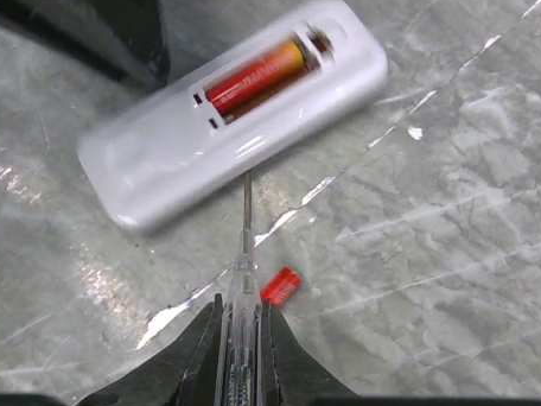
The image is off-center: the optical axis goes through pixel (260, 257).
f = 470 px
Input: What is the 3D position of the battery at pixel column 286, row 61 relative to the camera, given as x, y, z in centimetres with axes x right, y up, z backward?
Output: [1.1, 8.1, -19.2]
